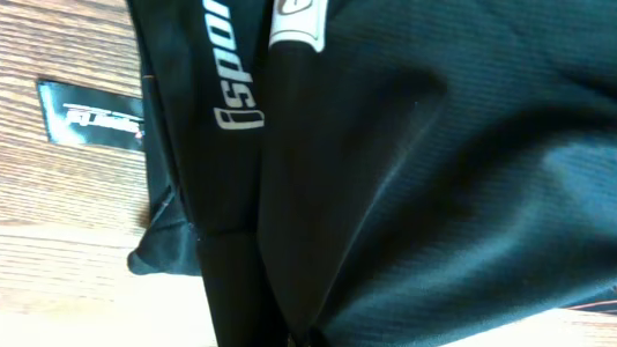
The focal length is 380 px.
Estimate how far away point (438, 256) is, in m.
0.19
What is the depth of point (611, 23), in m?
0.15
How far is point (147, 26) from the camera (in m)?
0.13
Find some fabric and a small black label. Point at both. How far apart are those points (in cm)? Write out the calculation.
Fabric: at (418, 157), depth ≈ 17.8 cm
Small black label: at (93, 116), depth ≈ 17.0 cm
Gap across the image ≈ 15.2 cm
Depth gap = 17.8 − 17.0 = 0.8 cm
Straight-line distance = √(gap across the image² + depth gap²) = √(15.2² + 0.8²) = 15.2 cm
